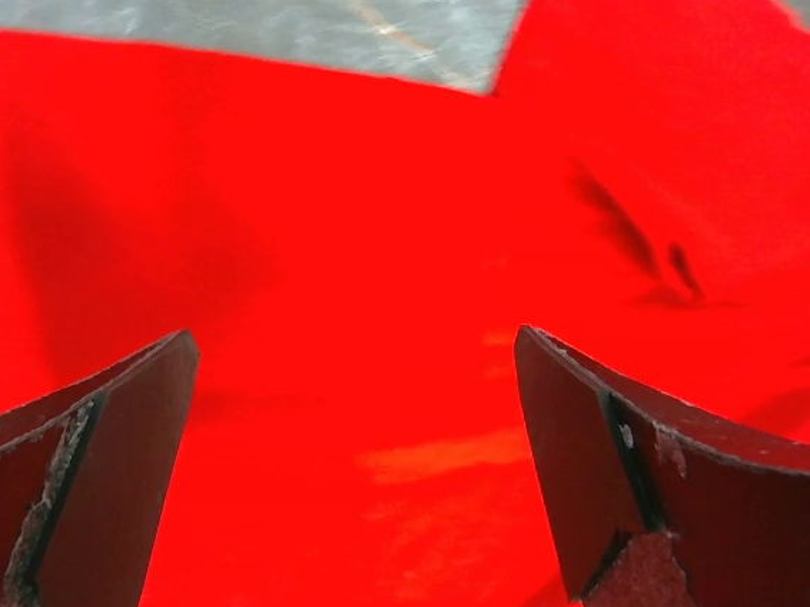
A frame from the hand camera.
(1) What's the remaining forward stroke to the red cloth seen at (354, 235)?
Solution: 5.2 cm.
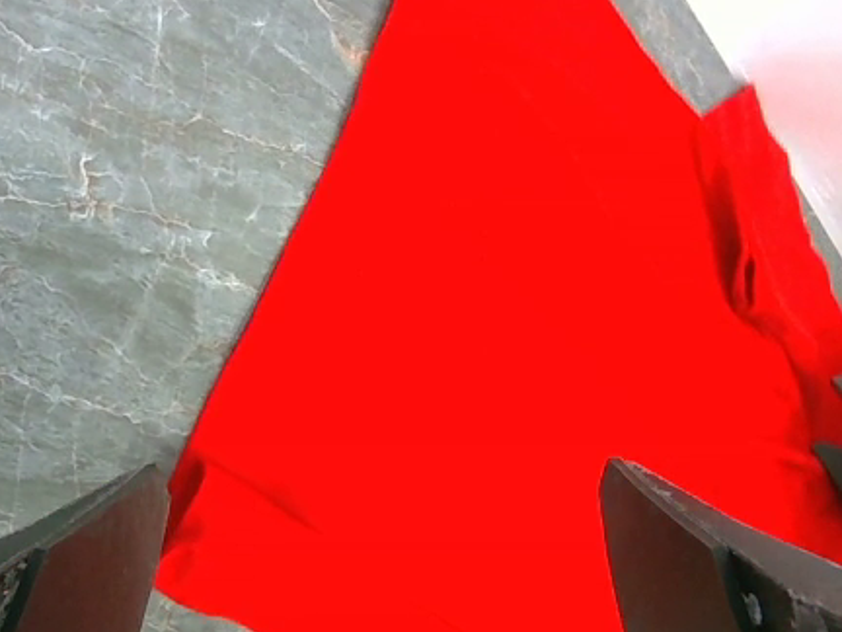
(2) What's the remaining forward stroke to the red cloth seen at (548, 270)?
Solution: 22.3 cm.
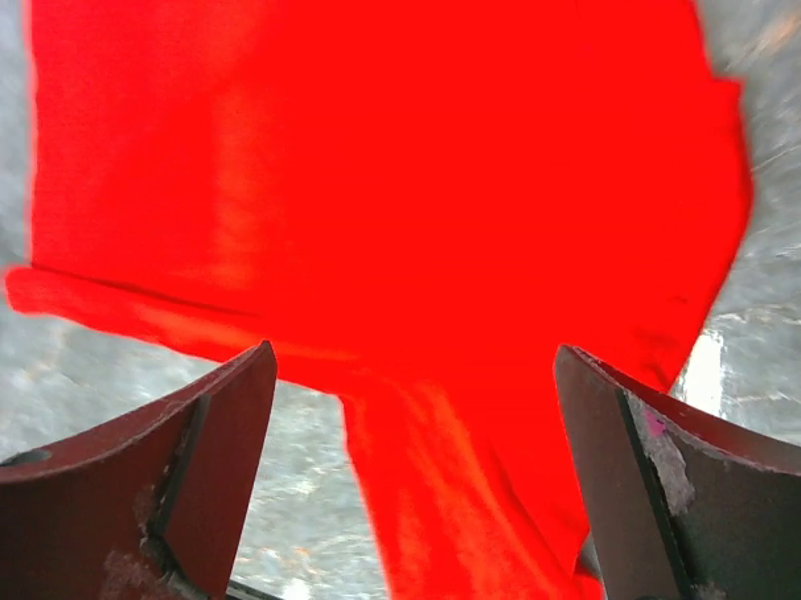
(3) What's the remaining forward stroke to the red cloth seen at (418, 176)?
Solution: 17.8 cm.
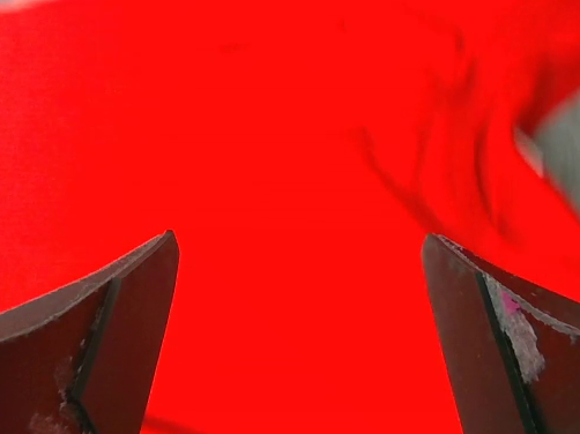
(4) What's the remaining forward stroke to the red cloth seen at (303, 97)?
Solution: 17.1 cm.
